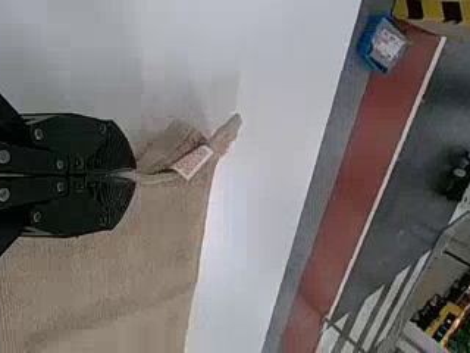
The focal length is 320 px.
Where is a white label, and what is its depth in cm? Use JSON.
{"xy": [193, 162], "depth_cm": 27.4}
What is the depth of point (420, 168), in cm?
333.9
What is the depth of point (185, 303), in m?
0.366
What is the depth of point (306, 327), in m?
3.275
